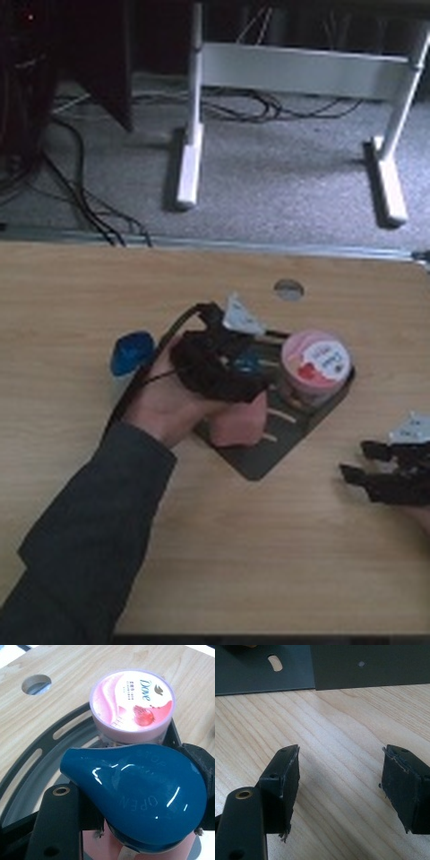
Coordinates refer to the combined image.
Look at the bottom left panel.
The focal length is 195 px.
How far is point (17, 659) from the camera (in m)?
0.363
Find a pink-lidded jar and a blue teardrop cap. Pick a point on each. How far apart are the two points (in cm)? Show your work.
Pink-lidded jar: pixel (132, 702), depth ≈ 21.4 cm
Blue teardrop cap: pixel (139, 796), depth ≈ 6.9 cm
Difference in the image plane ≈ 7.1 cm
Depth difference = 21.4 - 6.9 = 14.5 cm
Distance = sqrt(difference in the image plane^2 + depth difference^2) = sqrt(7.1^2 + 14.5^2) = 16.1 cm
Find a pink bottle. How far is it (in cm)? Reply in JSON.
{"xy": [148, 848], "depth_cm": 7.0}
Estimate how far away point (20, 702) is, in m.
0.310
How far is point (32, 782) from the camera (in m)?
0.244
